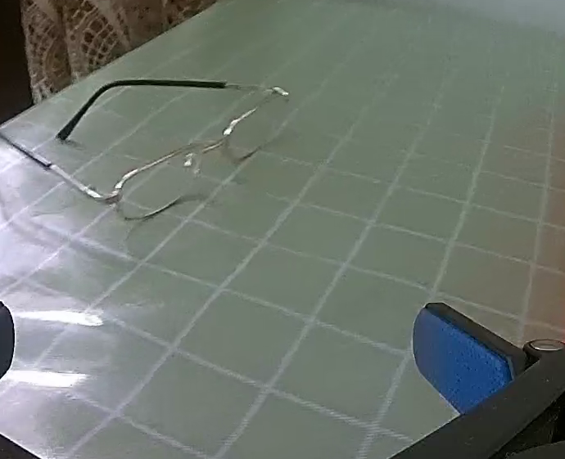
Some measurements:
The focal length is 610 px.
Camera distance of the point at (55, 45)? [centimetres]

58.9 centimetres

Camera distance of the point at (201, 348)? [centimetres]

21.3 centimetres

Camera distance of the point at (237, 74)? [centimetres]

41.0 centimetres

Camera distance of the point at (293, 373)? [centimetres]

20.4 centimetres

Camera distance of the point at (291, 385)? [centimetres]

20.0 centimetres

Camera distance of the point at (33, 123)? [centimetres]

34.6 centimetres

